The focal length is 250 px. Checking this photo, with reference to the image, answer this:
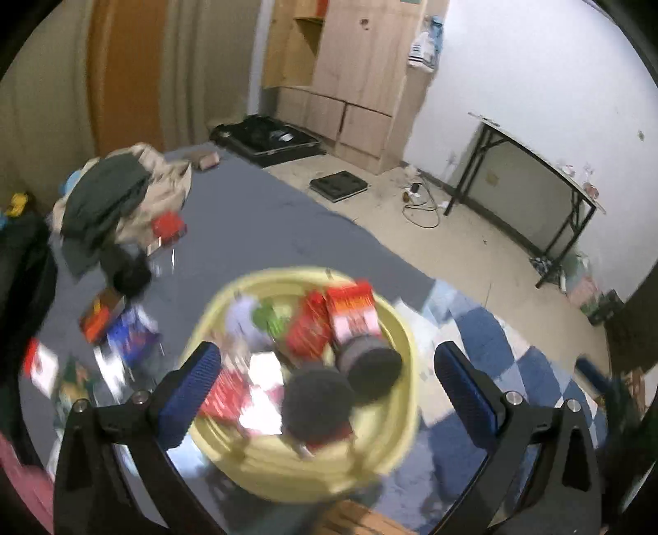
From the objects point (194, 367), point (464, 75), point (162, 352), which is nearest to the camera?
point (194, 367)

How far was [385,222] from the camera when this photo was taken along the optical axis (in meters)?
1.400

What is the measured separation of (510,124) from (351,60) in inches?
49.48

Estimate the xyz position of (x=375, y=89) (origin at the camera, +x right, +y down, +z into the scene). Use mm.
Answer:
(346, -1260, 1406)

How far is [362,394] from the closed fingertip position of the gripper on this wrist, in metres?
0.155

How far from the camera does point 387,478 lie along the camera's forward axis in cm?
21.9

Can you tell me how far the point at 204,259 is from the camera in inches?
14.75

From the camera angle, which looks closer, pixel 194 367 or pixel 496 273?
pixel 194 367

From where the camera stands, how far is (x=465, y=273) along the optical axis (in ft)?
4.157

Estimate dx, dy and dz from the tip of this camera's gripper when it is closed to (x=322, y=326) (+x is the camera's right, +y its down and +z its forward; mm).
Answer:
(-3, 28, 155)

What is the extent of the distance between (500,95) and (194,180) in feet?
6.638

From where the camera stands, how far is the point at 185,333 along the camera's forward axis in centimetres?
29.3

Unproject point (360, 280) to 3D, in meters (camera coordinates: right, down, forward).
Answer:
(0.056, 0.014, 0.398)

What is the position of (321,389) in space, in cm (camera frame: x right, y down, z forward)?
(-0.3, 10.1, 20.2)

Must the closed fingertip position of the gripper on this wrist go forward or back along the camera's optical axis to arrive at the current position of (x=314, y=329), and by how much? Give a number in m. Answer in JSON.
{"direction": "forward", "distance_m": 0.151}

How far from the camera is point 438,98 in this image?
4.945 ft

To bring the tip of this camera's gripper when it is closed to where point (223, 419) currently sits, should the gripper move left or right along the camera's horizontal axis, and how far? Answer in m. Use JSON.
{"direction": "left", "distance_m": 0.100}

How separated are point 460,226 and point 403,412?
1.660m

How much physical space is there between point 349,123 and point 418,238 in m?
1.021

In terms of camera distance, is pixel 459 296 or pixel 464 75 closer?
pixel 459 296

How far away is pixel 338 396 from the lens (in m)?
0.203

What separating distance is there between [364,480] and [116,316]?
1.185ft

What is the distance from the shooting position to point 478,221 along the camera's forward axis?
1.701 m

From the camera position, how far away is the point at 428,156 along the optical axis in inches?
72.53

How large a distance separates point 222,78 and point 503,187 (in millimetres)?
2366

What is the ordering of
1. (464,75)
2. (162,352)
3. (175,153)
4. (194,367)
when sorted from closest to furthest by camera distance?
(194,367) → (162,352) → (175,153) → (464,75)

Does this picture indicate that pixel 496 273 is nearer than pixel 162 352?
No
